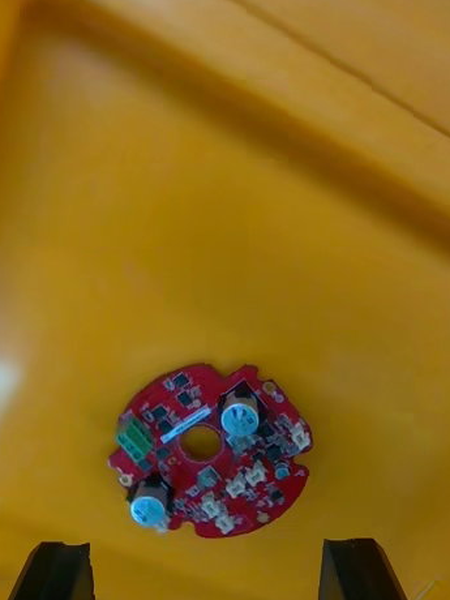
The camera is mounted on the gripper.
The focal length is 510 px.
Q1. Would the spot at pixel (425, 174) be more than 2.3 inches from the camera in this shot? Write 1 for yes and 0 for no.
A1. 1

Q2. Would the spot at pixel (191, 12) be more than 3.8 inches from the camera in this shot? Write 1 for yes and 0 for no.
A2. 1

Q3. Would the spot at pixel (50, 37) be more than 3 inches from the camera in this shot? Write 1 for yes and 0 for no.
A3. 1

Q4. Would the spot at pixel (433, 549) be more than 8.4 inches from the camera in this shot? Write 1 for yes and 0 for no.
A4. 1

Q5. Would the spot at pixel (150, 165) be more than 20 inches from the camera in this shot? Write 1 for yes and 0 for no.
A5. 0

